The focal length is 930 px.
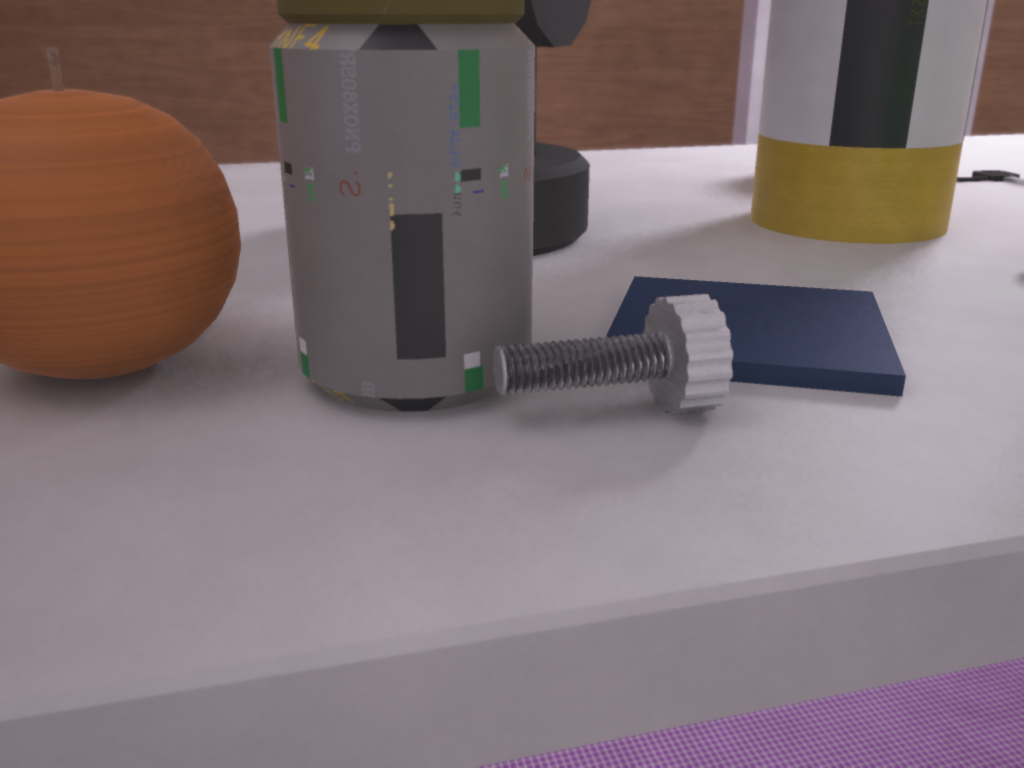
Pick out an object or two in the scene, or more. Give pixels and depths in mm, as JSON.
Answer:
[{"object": "key", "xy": [999, 176], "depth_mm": 541}, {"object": "bolt", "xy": [663, 355], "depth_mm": 220}]

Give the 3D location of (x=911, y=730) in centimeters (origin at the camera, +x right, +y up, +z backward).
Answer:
(55.7, -48.3, -129.4)

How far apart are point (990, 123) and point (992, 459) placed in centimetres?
247.1

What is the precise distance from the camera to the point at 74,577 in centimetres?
16.3

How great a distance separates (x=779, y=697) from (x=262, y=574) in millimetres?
97

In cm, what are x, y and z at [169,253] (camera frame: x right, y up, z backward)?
(-8.3, 3.2, -22.4)

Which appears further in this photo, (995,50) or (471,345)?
(995,50)

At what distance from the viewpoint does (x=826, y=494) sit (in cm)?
19.1

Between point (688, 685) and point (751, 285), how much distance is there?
0.181 metres

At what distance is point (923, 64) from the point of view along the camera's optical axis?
37.1cm

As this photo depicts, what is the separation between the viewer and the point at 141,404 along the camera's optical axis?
0.235m

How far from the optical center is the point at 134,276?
21.9 centimetres

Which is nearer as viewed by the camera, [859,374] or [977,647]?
[977,647]

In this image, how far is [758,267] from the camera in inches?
14.21

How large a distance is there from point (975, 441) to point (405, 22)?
159 millimetres

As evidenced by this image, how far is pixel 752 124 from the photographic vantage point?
1414 millimetres

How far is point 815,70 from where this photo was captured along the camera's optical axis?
0.385 meters

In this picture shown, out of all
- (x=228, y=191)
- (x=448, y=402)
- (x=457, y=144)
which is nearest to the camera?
(x=457, y=144)
